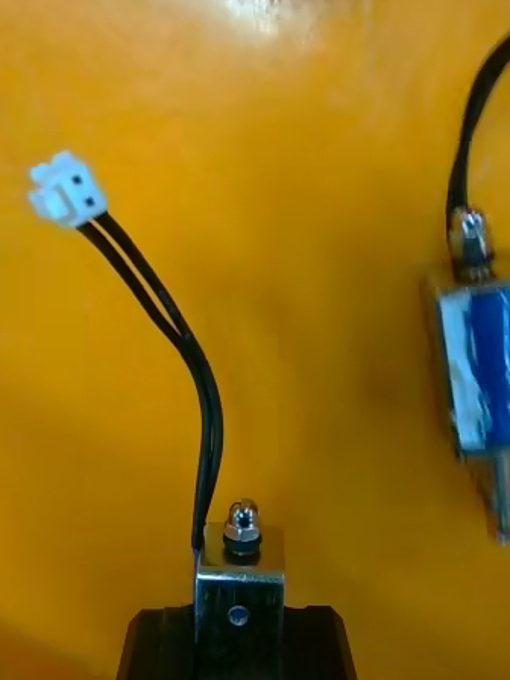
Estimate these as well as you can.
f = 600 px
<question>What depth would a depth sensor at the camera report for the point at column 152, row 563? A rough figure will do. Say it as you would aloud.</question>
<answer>Twelve centimetres</answer>
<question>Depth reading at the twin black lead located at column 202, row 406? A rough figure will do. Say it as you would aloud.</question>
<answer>Ten centimetres</answer>
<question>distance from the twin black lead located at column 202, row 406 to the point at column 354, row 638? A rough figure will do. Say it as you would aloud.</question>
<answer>Six centimetres</answer>
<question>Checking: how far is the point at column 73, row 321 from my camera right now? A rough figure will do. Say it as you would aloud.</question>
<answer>Ten centimetres</answer>
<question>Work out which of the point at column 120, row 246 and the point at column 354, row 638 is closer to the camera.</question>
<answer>The point at column 120, row 246</answer>
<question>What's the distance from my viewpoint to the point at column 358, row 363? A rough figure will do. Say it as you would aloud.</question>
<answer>Eleven centimetres</answer>
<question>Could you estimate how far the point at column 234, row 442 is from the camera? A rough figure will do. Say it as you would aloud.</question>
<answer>Eleven centimetres</answer>
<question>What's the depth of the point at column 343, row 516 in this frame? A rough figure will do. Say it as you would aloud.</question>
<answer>Eleven centimetres</answer>
